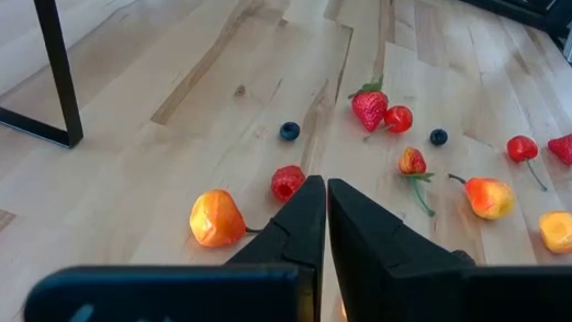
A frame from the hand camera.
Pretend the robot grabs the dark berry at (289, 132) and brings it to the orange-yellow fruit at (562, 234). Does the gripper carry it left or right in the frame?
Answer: Right.
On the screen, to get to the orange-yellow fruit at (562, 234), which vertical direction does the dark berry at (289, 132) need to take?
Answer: Down.
